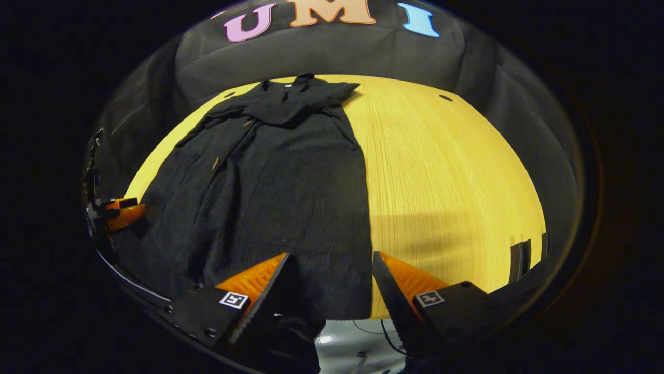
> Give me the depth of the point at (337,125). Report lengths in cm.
23.6 cm
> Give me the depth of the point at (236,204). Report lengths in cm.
16.4 cm
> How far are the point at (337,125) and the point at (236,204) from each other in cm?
18.9 cm
